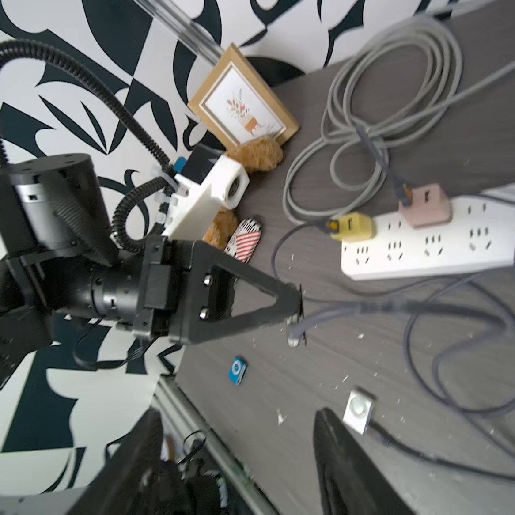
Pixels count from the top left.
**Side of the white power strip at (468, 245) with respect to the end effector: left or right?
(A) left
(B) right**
B

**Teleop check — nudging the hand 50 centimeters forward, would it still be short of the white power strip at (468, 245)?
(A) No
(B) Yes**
A

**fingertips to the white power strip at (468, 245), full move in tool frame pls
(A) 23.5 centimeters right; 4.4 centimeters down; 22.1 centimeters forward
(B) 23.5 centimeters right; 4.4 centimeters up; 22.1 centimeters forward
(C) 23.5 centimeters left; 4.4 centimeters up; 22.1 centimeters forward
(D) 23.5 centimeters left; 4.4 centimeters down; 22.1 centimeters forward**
A

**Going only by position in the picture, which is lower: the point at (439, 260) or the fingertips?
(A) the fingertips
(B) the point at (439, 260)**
A

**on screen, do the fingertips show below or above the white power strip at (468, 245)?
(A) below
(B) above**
A

